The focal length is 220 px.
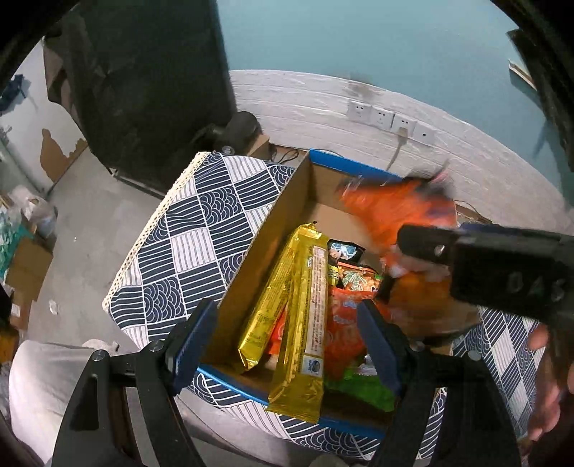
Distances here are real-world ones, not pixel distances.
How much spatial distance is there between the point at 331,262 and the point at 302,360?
15.6 centimetres

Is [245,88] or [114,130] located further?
[245,88]

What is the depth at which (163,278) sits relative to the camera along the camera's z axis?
32.6 cm

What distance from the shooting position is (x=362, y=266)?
0.282 m

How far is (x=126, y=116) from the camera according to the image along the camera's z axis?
45.0 cm

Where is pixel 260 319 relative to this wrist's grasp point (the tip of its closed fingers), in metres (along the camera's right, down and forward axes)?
(-0.029, 0.055, 0.116)

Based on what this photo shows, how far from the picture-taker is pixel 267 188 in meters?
0.404

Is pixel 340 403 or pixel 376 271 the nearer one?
pixel 340 403

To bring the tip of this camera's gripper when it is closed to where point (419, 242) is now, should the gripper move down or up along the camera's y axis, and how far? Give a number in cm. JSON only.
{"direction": "up", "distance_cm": 3.5}

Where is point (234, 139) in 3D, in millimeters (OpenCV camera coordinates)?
(-201, -404, 782)

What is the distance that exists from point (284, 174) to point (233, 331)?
30.0 cm

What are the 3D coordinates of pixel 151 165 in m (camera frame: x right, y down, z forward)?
(-0.481, -0.275, 0.649)

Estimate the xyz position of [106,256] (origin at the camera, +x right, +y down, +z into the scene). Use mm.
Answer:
(-868, 66, 803)

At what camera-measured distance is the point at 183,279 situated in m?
0.330

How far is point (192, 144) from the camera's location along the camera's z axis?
2.478ft

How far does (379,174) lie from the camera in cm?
27.3

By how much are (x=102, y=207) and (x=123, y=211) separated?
9.50 inches

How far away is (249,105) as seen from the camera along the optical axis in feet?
2.715

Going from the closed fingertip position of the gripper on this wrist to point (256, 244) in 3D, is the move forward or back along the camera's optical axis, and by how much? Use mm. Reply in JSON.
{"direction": "forward", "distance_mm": 100}

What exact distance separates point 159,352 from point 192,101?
2.796ft

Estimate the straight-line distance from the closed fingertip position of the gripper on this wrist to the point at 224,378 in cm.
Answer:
10.9

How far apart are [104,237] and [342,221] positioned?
3.737ft

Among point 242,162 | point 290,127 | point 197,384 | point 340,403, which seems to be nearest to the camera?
point 340,403

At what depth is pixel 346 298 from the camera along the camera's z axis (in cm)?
23.1

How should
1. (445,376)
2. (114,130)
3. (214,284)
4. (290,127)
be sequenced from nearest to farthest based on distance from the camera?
(445,376)
(214,284)
(114,130)
(290,127)

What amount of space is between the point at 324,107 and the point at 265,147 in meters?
0.332

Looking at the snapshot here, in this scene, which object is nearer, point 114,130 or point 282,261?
point 282,261
